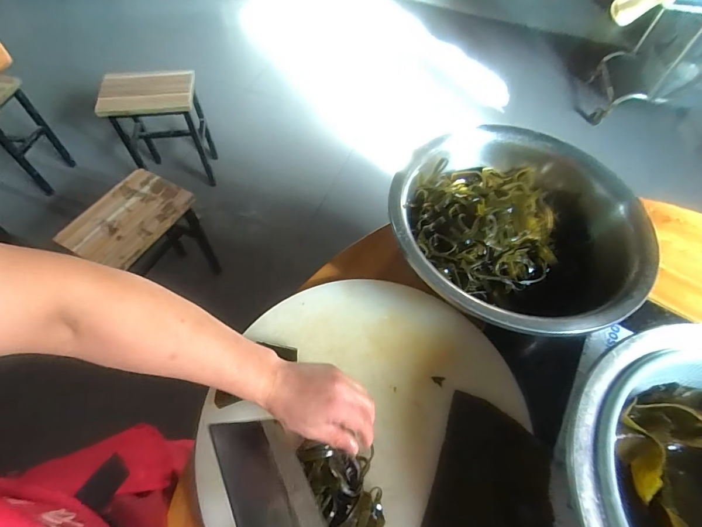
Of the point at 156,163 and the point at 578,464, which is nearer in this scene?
the point at 578,464

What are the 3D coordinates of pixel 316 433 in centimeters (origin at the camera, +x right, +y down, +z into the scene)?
(-3.9, 19.5, 43.6)

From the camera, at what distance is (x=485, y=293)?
62.6 cm

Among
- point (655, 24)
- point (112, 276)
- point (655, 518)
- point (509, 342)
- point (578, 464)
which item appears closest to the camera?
point (112, 276)

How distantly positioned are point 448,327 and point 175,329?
0.411 m

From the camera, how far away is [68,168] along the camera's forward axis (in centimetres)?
196.3

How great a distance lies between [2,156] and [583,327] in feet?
7.660

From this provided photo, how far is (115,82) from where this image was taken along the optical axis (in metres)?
1.510

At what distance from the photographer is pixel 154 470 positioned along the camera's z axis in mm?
542

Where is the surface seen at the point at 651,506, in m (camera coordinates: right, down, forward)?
(0.355, 0.287, 0.448)

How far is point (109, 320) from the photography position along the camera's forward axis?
333 mm

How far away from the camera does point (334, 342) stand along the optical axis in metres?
0.595

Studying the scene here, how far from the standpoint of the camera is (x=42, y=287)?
0.297 m

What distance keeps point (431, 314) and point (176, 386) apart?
17.62 inches

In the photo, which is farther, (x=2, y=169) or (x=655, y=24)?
(x=655, y=24)

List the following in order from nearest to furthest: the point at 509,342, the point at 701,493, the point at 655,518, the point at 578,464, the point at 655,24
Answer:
the point at 578,464, the point at 655,518, the point at 701,493, the point at 509,342, the point at 655,24

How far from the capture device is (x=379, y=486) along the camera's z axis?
1.625 feet

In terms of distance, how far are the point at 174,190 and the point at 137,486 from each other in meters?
0.972

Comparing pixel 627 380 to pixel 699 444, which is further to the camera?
pixel 699 444

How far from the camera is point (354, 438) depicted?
44.9cm

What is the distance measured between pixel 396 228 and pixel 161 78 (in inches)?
56.16

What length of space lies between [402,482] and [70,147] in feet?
7.995

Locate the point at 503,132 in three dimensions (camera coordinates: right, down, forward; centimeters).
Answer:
(29.5, -25.4, 73.3)
